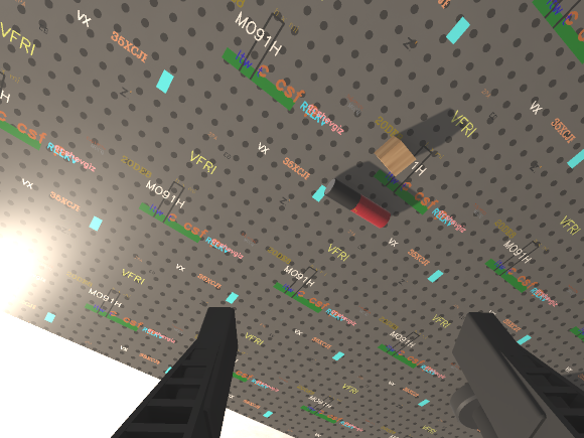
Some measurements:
Where along the depth axis is the spot at (x=489, y=291), counting from the camera, in inches?
13.4in
I'd like the distance from the camera to the cube at (x=395, y=155). [inches]
9.8in
Compute the depth of the battery at (x=356, y=202) in camera coordinates. [inches]
10.8in
By what amount is the spot at (x=17, y=424) deeper than the spot at (x=27, y=98), in inches?
54.6in
Which is the closer of the two, the spot at (x=463, y=118) or the spot at (x=566, y=243)?
the spot at (x=463, y=118)
Can you estimate how far the spot at (x=463, y=118) is from the cube at (x=395, y=155), in inches?
2.7in
Based on this photo, what's the distance between the spot at (x=406, y=78) and the battery at (x=356, y=202), in inches?
4.3in
Range to the spot at (x=133, y=5), in inches?
8.8in
